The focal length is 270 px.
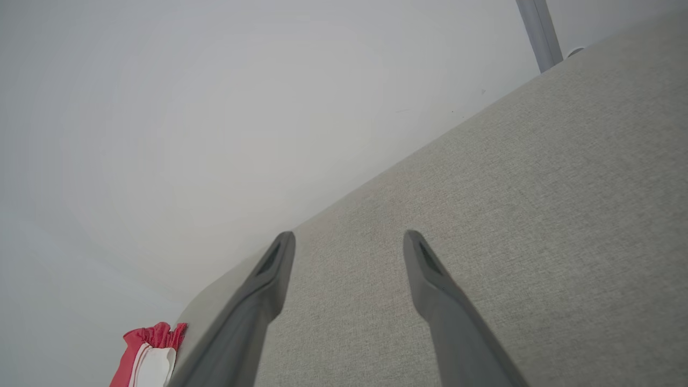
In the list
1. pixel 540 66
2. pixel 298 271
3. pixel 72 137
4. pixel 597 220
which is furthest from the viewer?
pixel 72 137

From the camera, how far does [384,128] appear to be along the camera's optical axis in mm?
570

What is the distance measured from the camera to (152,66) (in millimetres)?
509

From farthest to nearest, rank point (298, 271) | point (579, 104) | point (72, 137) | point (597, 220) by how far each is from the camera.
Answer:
point (72, 137)
point (298, 271)
point (579, 104)
point (597, 220)

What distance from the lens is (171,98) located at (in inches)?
21.30

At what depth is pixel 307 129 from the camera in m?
0.574

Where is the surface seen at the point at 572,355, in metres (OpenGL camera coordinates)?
(0.132, -0.094, -0.146)

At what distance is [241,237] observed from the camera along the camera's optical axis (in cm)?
74.7

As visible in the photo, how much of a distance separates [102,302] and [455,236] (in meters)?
1.069

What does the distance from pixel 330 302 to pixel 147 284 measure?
0.884m

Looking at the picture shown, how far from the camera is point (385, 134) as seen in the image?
577mm

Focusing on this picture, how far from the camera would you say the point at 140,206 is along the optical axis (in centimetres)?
68.7

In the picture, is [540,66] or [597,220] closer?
[597,220]

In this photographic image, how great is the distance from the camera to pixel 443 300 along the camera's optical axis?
0.077 m

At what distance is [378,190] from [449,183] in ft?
0.390

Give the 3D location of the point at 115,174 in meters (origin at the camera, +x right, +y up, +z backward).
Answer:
(-0.554, 0.043, -0.636)

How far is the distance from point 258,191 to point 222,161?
0.110 m

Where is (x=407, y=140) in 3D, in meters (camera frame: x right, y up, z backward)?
(0.143, 0.113, -0.583)

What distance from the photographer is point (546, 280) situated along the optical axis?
176 mm

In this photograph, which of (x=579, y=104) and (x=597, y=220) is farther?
(x=579, y=104)

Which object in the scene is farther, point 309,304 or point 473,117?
point 473,117

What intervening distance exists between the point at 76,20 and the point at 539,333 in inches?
31.65

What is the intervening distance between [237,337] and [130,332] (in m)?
0.592
